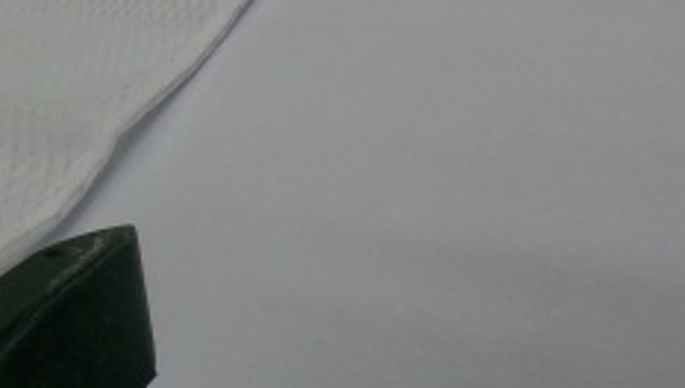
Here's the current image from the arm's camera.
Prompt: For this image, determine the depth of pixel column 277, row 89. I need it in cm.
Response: 26 cm

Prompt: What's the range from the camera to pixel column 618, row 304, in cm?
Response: 16 cm

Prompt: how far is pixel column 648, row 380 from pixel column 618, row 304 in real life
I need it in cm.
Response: 2 cm

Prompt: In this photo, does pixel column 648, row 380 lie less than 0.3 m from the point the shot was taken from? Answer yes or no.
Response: yes

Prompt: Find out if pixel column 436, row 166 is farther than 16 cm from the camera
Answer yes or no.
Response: yes

